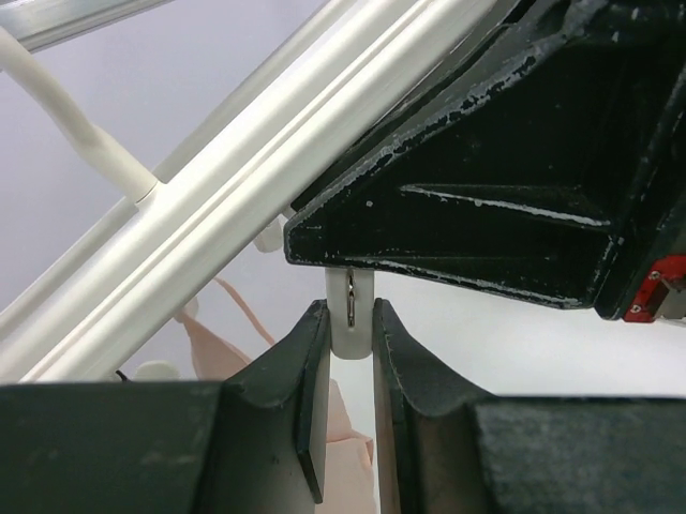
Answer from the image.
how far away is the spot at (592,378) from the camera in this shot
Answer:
Roughly 482 mm.
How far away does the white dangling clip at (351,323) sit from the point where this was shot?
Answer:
Roughly 136 mm.
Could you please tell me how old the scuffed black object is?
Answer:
Sorry, its age can't be told from the photo.
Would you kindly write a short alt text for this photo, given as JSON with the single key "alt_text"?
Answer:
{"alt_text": "Gripper fingers around a small white piece beneath a scuffed black object, with white rails running diagonally alongside"}
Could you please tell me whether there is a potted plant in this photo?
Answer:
No, there isn't.
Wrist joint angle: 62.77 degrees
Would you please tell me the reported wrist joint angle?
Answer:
62.77 degrees
